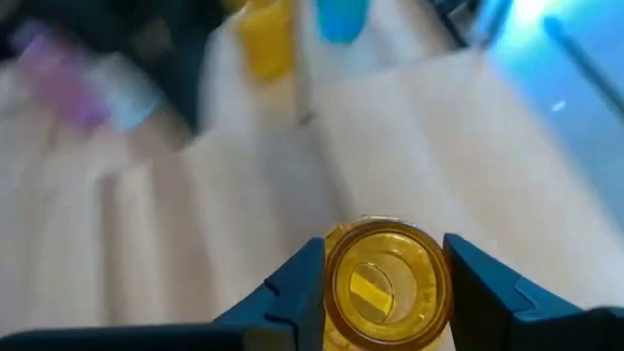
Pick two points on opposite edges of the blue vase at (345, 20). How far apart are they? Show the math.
Physical span ~ 5.3 cm
Edge pixels: (318, 20), (365, 20)
Span in pixels = 365 - 318 = 47 px
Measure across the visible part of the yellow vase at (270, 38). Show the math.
Physical span ~ 5.3 cm
Edge pixels: (240, 40), (292, 38)
Span in pixels = sqrt((292 - 240)**2 + (40 - 38)**2) = 52 px
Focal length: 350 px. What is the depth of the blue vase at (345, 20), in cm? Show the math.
Depth = focal length * physical span / span in pixels = 350 * 5.3 / 47 = 39.5 cm
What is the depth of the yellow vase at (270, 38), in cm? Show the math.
Depth = focal length * physical span / span in pixels = 350 * 5.3 / 52 = 35.7 cm
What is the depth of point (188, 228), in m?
0.309
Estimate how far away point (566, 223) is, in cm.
28.3
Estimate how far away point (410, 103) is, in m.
0.330
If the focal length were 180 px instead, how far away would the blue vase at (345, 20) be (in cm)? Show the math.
Depth = focal length * physical span / span in pixels = 180 * 5.3 / 47 = 20.3 cm
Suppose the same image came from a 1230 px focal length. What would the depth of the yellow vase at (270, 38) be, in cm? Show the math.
Depth = focal length * physical span / span in pixels = 1230 * 5.3 / 52 = 125.4 cm
